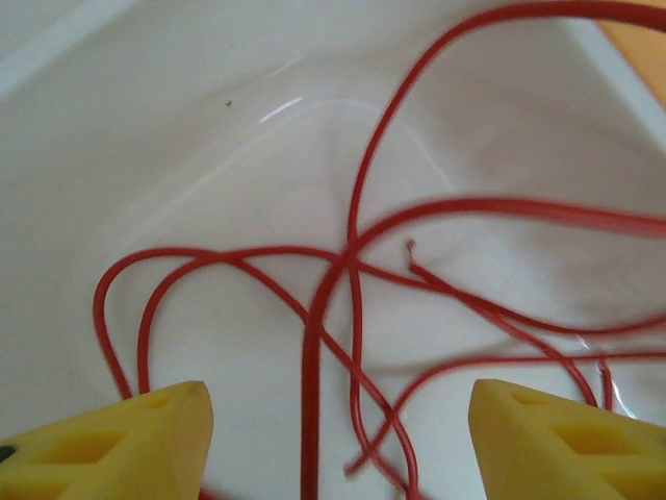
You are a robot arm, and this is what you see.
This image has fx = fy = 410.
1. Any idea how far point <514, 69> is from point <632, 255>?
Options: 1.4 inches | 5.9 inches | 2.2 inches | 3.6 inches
2.2 inches
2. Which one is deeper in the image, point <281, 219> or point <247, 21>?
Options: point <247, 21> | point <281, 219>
point <281, 219>
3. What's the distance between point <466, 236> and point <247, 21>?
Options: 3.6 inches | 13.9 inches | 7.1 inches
3.6 inches
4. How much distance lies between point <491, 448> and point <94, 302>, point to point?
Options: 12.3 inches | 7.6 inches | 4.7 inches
4.7 inches
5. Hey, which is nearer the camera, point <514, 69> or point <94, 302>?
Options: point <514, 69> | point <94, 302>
point <514, 69>
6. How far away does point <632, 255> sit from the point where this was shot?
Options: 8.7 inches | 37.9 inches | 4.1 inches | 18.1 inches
4.1 inches
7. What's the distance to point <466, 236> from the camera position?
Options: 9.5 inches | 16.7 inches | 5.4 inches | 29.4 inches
5.4 inches
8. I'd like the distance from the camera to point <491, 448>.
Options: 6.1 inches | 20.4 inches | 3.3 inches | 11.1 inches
3.3 inches
